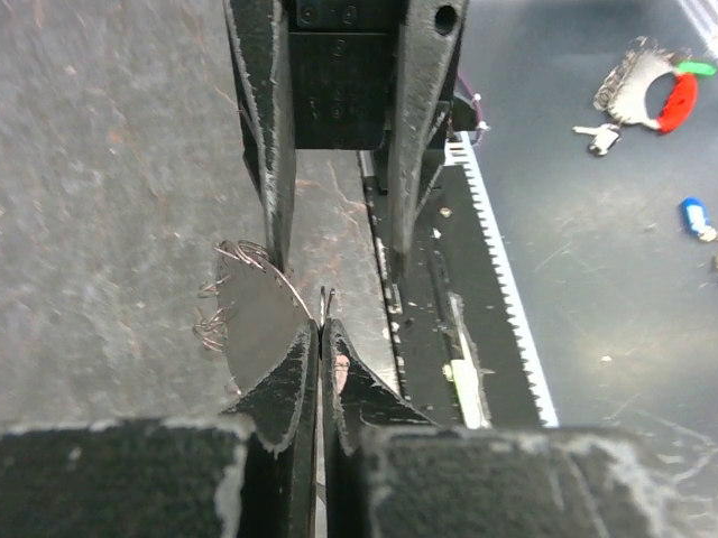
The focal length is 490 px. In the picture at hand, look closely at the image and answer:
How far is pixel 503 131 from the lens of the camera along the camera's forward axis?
1.896ft

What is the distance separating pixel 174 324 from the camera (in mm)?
428

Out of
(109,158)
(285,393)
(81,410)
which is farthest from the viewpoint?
(109,158)

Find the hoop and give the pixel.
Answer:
(252, 325)

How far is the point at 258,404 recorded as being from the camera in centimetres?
8.6

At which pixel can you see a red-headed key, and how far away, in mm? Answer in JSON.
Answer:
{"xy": [677, 101], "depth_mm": 620}

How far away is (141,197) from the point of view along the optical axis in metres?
0.485

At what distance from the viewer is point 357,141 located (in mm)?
211

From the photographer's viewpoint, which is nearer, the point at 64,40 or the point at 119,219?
the point at 119,219

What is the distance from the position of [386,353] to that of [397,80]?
316 mm

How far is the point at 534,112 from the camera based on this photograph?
1.959 feet

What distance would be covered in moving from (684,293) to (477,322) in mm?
219

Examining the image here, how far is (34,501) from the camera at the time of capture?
1.15 inches

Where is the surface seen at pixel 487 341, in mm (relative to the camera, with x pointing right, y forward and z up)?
(117, 452, -66)

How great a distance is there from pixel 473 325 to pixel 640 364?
0.509 ft

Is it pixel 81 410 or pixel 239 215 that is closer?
pixel 81 410

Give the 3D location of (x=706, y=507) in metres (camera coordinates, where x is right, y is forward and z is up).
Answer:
(0.280, 0.408, -0.193)

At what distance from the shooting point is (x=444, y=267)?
19.03 inches

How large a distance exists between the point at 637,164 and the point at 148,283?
1.803 ft
